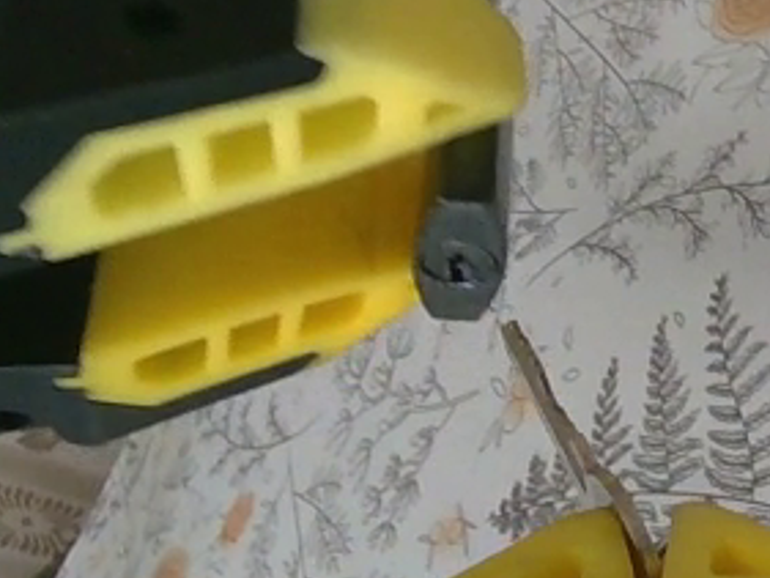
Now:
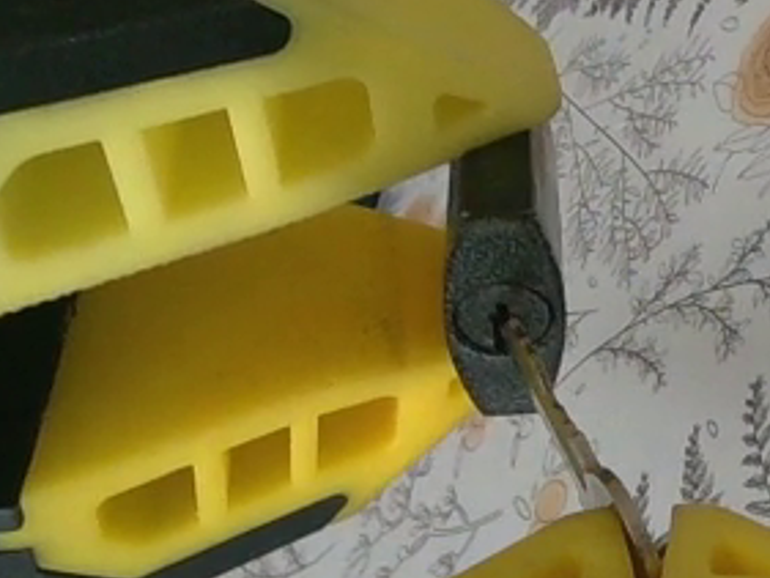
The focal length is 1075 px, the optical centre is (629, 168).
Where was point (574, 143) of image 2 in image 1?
[557, 51]
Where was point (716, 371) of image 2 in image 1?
[685, 267]
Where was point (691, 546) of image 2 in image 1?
on the gripper
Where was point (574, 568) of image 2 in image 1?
on the gripper
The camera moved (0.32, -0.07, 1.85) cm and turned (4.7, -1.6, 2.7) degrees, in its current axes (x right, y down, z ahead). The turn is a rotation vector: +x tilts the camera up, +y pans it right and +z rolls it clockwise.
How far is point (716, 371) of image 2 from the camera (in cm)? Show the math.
Same point in image 1: (685, 267)
Lens distortion: small
Without the rotation = (685, 267) rotated by (-4.7, 1.6, -2.7) degrees = (723, 354)
Disparity in y = 354 - 371 = -17 px
Pixels from centre = 354 - 168 = 186 px
Depth = (focal length * move down - pixels from centre * move ahead) / disparity = (1075 * (-0.07) - 186 * 1.85) / (-17) = (-75.25 - 344.1) / (-17) = -419.35 / (-17) = 24.7 cm
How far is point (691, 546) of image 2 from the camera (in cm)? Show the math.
Same point in image 1: it moves with the camera, so can't triangulate
Depth by eye: about 8.3 cm
